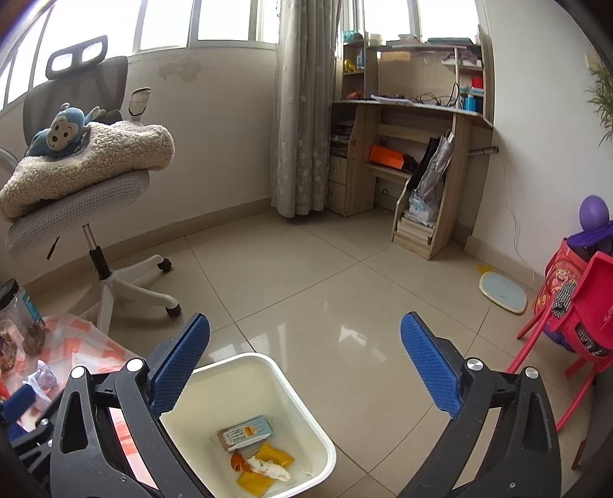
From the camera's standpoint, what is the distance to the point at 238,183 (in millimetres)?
1333

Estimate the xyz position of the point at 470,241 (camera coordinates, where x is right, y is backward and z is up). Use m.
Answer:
(0.891, -1.062, 0.048)

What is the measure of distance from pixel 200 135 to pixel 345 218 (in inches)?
38.88

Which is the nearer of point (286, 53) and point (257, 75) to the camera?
point (286, 53)

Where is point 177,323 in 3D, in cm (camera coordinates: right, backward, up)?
(-44.2, -69.4, -25.0)

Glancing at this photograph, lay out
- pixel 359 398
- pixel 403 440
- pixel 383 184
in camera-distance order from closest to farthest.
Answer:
pixel 403 440
pixel 359 398
pixel 383 184

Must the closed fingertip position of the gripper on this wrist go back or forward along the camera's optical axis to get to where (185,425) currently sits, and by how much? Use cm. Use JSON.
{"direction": "forward", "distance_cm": 17.8}

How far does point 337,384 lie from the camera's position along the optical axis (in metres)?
0.554

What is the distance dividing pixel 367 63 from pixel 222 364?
1.746 m

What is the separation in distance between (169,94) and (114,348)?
3.783ft

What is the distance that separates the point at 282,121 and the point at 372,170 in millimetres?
661

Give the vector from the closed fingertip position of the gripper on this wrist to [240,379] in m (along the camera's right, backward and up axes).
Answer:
(-0.108, -0.204, -0.173)

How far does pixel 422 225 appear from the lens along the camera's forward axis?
1046mm

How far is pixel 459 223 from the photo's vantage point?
115.2 cm

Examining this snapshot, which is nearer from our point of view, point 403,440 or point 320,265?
point 403,440

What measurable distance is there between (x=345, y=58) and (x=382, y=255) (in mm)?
1409

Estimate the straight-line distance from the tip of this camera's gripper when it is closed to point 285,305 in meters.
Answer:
0.702

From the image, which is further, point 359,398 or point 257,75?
point 257,75

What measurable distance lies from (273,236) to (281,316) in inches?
22.19

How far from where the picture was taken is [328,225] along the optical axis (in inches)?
53.18

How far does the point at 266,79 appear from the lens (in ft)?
3.693

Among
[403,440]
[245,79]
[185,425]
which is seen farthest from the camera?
[245,79]

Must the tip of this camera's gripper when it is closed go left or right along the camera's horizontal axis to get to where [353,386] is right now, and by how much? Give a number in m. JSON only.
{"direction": "right", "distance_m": 0.122}

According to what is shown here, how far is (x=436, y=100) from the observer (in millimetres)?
924

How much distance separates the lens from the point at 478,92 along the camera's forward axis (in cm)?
72.0

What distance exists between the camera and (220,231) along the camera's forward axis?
1.283m

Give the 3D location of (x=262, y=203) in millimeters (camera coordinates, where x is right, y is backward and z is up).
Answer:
(-280, -1464, 299)
